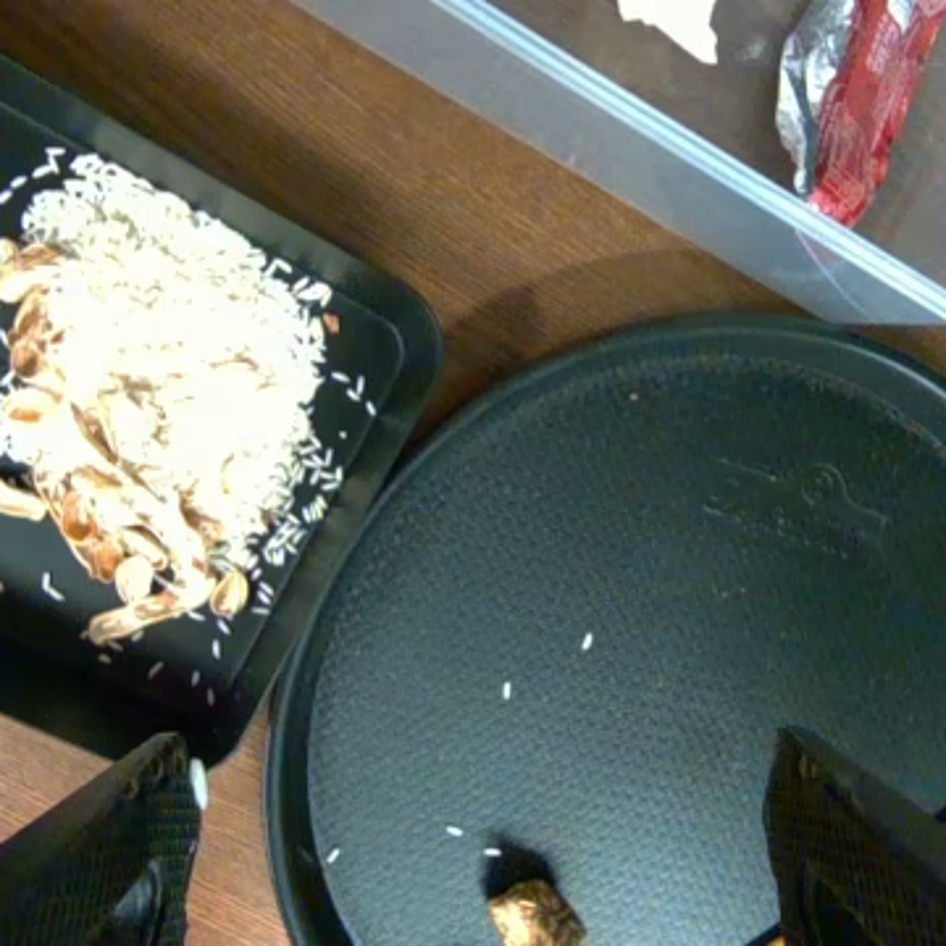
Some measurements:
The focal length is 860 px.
From the wrist camera view, is the round black tray at x=723, y=537 on the gripper's left side?
nope
From where this photo was taken, how far away is the round black tray at x=723, y=537 in centimeters? Roughly is fine.
around 35 centimeters
